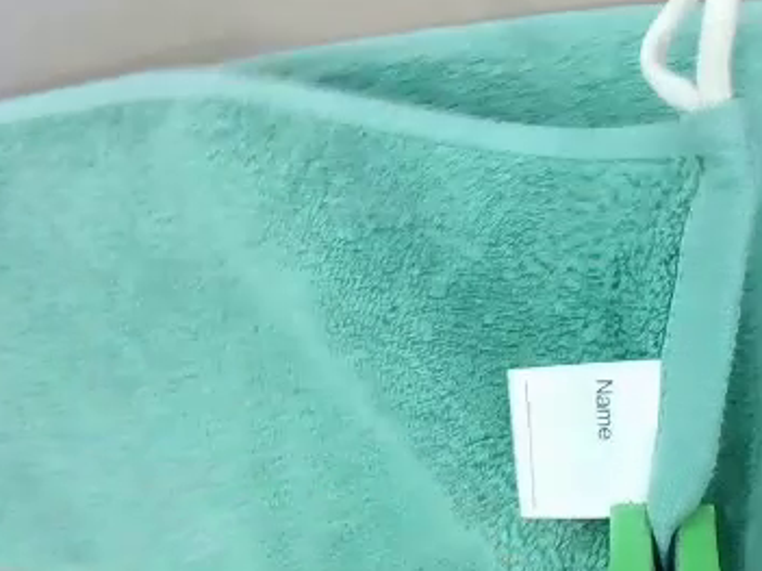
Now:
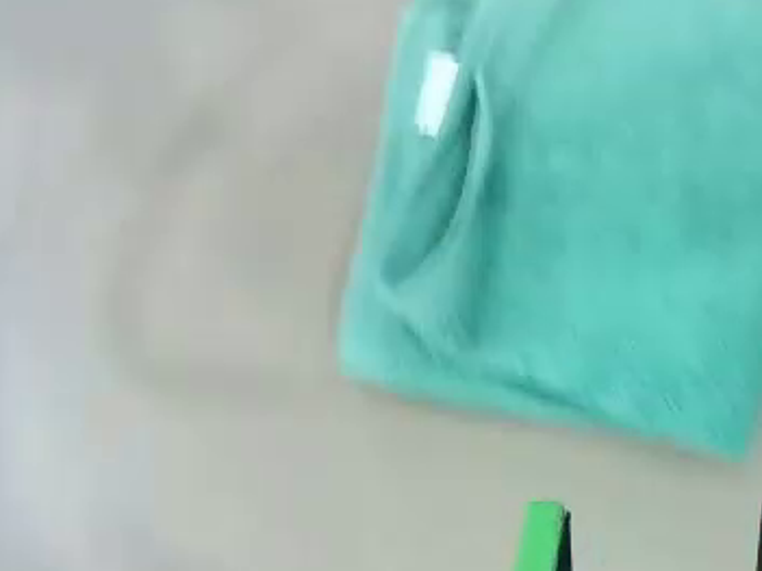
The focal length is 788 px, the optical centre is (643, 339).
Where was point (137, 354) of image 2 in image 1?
out of view
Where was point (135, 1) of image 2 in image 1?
out of view
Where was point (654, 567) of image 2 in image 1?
out of view
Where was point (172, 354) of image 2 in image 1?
out of view
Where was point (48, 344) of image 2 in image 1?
out of view
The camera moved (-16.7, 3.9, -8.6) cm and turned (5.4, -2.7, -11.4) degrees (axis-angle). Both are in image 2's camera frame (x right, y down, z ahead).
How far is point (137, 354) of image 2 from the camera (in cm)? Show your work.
Same point in image 1: out of view, so can't triangulate
Depth by eye ≈ 35.1 cm
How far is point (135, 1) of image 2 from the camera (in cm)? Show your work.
Same point in image 1: out of view, so can't triangulate
Depth by eye ≈ 32.3 cm
